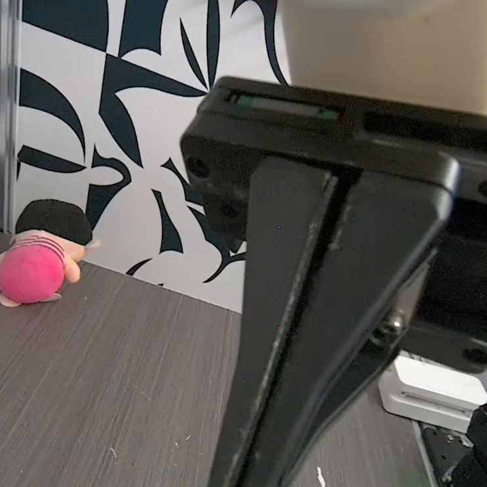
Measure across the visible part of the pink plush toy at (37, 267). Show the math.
True size ≈ 17.3 cm
Edge pixels: (13, 306), (75, 206)
Size in the image = √((75 − 13)² + (306 − 206)²) = 118 px
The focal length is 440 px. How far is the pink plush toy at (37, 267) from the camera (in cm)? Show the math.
Distance = focal length × true size ÷ size in the image = 440 × 17.3 ÷ 118 = 64.5 cm
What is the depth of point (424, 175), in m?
0.10
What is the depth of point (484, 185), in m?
0.11
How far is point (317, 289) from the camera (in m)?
0.10
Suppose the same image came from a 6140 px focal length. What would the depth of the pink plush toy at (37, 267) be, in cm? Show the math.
Distance = focal length × true size ÷ size in the image = 6140 × 17.3 ÷ 118 = 900.2 cm
